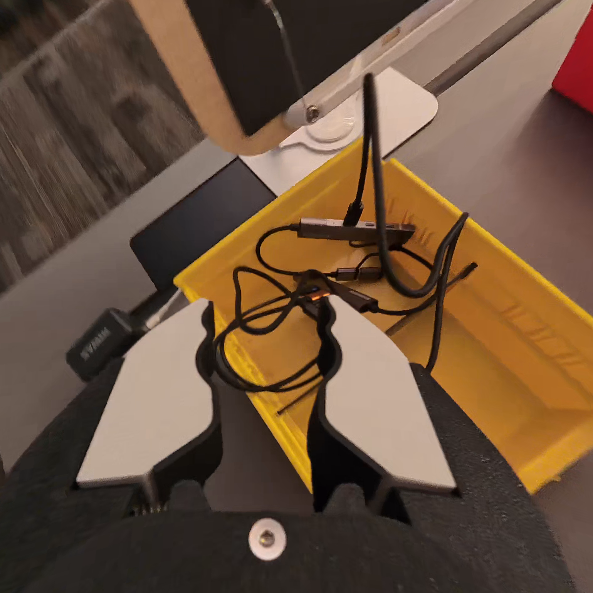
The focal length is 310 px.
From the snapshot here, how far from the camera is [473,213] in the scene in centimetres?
36.7

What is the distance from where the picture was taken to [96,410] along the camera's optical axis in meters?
0.07

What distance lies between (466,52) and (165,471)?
1.866 ft

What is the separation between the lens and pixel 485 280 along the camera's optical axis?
0.873 ft

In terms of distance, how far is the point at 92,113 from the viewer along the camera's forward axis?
64.11 inches

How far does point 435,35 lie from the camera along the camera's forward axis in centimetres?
46.4

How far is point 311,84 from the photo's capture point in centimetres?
25.8

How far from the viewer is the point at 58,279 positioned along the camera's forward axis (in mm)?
406

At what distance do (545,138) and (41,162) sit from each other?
2065 millimetres

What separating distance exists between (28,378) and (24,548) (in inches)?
17.36

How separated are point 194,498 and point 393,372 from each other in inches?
2.40

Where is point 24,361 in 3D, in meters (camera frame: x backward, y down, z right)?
(-0.368, 0.089, -0.358)

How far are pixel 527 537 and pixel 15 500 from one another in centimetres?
9.2

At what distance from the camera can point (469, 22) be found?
463 millimetres

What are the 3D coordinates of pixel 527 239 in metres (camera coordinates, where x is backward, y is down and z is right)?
(-0.348, -0.053, 0.233)

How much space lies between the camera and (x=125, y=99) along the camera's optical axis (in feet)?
5.32

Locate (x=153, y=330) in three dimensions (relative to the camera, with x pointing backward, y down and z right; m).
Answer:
(-0.099, 0.013, -0.048)
